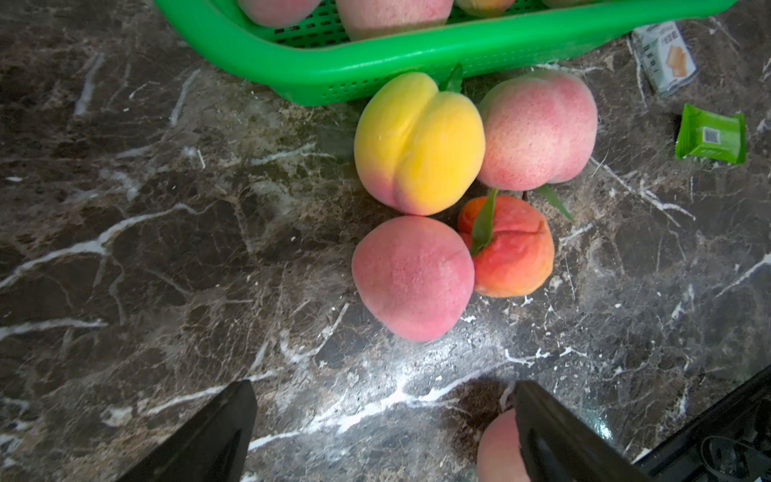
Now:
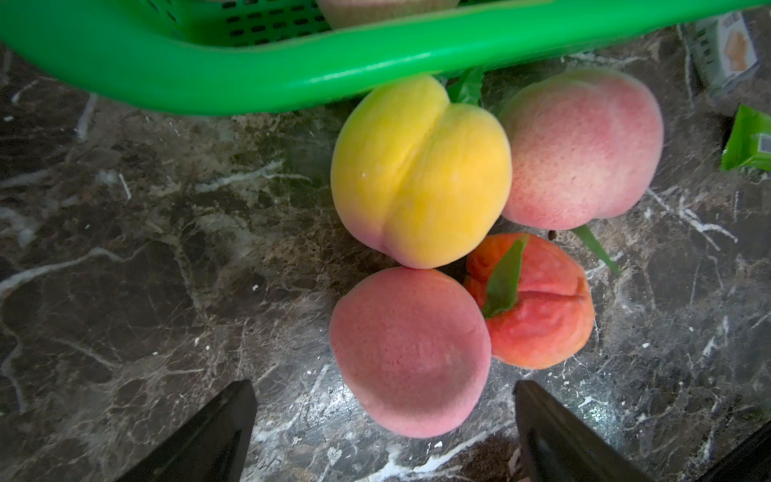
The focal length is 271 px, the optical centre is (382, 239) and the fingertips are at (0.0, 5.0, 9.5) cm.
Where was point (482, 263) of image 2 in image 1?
[469, 217]
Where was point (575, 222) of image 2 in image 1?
[536, 180]
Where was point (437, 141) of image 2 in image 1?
[429, 113]
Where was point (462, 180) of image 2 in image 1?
[447, 140]
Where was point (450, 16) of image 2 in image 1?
[436, 30]
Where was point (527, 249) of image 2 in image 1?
[500, 199]
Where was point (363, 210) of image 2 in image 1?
[378, 163]
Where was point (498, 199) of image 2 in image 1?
[475, 156]
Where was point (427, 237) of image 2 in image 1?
[424, 184]
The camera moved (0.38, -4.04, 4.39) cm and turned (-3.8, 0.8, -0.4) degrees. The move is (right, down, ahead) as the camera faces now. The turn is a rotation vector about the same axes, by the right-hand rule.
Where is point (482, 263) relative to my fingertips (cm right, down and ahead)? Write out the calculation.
In image 1: (469, 217)
Lens distortion: small
With the camera's turn undone = (469, 217) rotated by (3.8, -0.8, 0.4) degrees = (466, 200)
Shift in y = 200 − 263 = -63 px
Pixels from centre = 200 − 239 = -39 px
Depth = (focal length × move down − pixels from centre × move ahead) ÷ shift = (271 × (-4.04) − (-39) × 4.39) ÷ (-63) = (-1094.84 − (-171.21)) ÷ (-63) = -923.63 ÷ (-63) = 14.7 cm
Right of the camera = (x − centre x) × depth ÷ focal length = (482 − 382) × 14.7 ÷ 271 = 5.4 cm
Down from the camera = (y − centre y) × depth ÷ focal length = (263 − 239) × 14.7 ÷ 271 = 1.3 cm
From the fingertips = (right, down, depth) − fingertips = (5.4, 1.3, 14.7) − (0.0, 5.0, 9.5) = (5.4, -3.7, 5.2) cm
Would closing now pinch that exact spot? no
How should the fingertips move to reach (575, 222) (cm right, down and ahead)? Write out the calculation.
In image 1: (536, 180)
Lens distortion: small, but non-square pixels can throw off triangulation
Estimated depth ≈ 13.6 cm
Right of the camera = (x − centre x) × depth ÷ focal length = (575 − 382) × 13.6 ÷ 271 = 9.7 cm
Down from the camera = (y − centre y) × depth ÷ focal length = (222 − 239) × 13.6 ÷ 271 = -0.9 cm
From the fingertips = (right, down, depth) − fingertips = (9.7, -0.9, 13.6) − (0.0, 5.0, 9.5) = (9.7, -5.9, 4.1) cm
Would closing now pinch that exact spot? no
